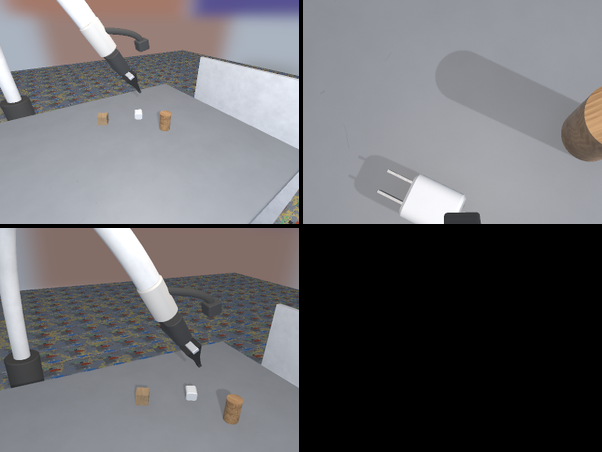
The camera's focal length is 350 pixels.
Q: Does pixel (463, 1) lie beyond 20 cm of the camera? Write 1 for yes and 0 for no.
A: 1
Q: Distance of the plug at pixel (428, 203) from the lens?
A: ~18.8 cm
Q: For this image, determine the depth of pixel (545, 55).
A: ~22.6 cm
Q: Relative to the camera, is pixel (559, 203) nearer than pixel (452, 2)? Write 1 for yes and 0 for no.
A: 1
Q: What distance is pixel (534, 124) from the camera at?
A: ~21.6 cm
